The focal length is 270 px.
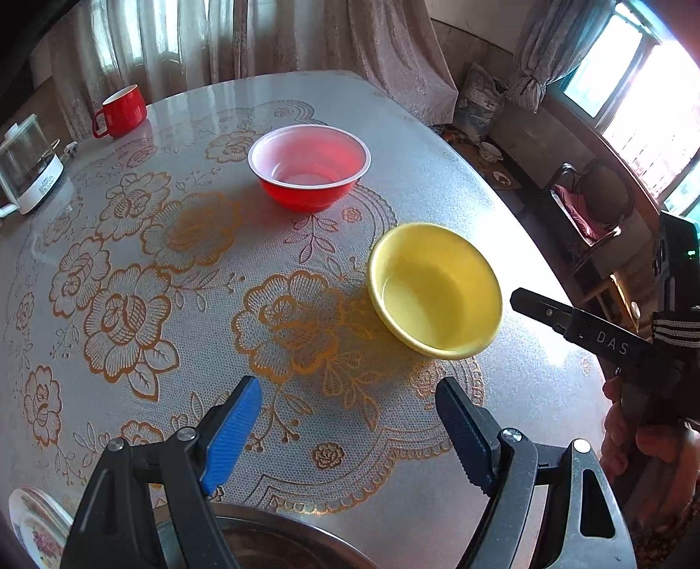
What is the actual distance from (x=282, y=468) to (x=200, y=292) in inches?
6.14

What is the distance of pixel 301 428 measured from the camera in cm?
17.5

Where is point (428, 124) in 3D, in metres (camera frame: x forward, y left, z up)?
(1.515, -0.562, 1.273)

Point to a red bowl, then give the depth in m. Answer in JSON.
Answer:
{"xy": [308, 171], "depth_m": 0.275}

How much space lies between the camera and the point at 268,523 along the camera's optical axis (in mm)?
102

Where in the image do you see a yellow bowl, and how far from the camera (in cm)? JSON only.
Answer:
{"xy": [434, 289], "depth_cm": 23.7}

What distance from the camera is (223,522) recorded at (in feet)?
0.32

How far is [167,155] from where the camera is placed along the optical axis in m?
0.28

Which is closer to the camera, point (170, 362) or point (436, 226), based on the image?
point (170, 362)

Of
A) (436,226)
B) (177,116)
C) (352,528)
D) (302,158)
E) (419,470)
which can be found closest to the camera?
(352,528)

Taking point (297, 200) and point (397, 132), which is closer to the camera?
point (297, 200)

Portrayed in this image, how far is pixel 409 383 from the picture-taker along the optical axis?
202 millimetres

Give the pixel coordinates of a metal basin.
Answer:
[280,543]

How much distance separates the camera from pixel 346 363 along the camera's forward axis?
0.20 m

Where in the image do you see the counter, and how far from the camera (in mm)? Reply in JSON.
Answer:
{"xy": [502, 210], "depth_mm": 322}

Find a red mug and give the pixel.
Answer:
[120, 111]

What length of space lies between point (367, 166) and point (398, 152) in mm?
154

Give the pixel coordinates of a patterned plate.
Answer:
(34, 525)

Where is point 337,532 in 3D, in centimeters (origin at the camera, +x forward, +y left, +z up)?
(14.4, 0.8, -16.4)

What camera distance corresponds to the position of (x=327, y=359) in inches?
7.88

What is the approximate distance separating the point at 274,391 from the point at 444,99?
199.7 cm

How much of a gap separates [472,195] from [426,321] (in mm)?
219

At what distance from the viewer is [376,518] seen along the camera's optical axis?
152 millimetres
